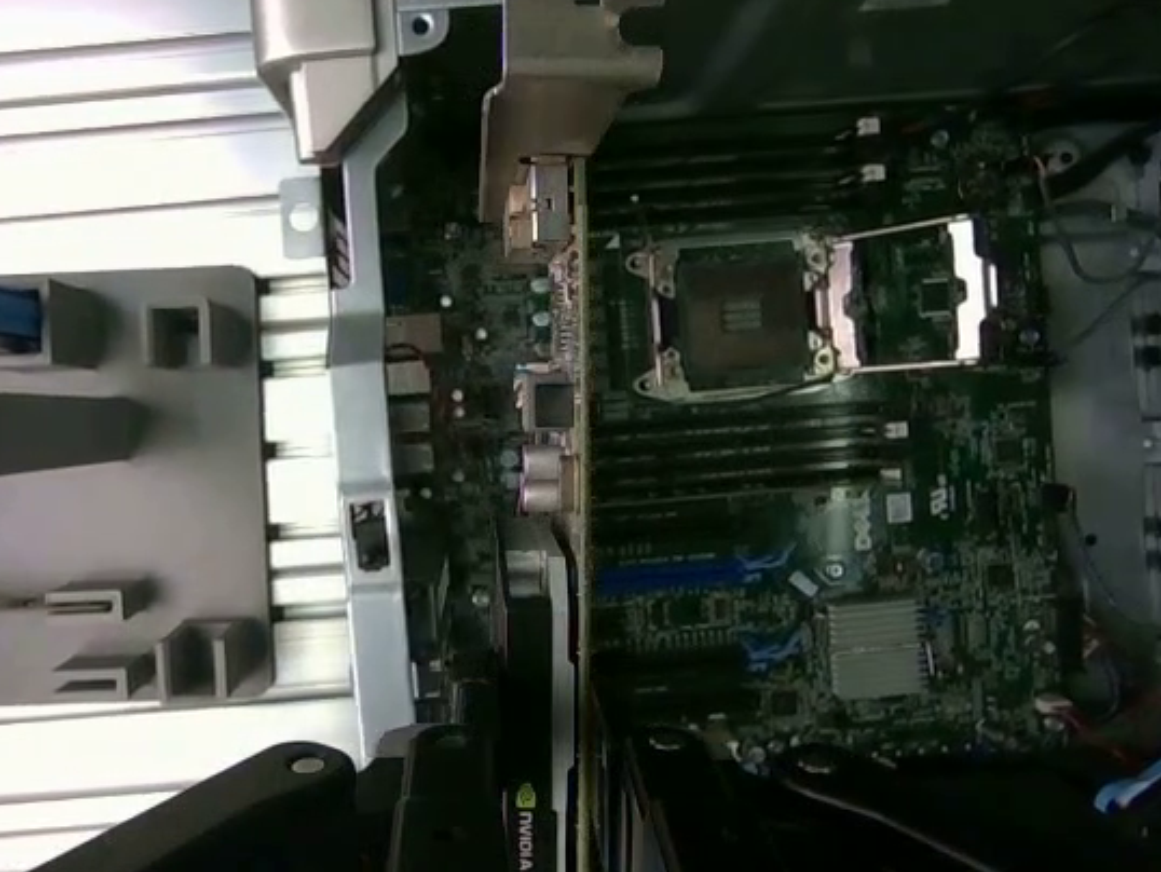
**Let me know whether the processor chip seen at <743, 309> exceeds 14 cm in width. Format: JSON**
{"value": false}

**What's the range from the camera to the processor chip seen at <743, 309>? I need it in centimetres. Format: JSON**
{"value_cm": 38.9}

